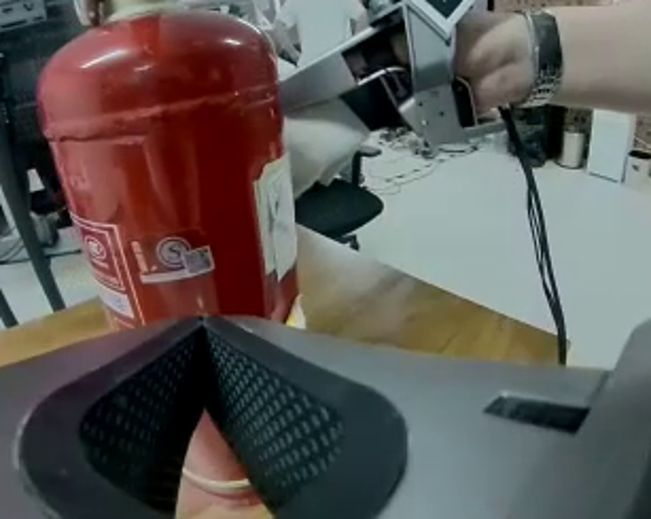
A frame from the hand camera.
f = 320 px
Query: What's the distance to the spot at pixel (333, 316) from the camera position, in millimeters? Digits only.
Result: 507
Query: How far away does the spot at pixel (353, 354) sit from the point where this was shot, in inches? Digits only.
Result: 3.4
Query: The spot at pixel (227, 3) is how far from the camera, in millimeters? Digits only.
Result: 2526
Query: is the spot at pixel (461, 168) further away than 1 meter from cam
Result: Yes
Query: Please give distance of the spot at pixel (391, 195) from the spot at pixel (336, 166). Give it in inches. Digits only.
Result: 89.1
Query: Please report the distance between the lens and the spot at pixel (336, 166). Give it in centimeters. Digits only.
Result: 26.2
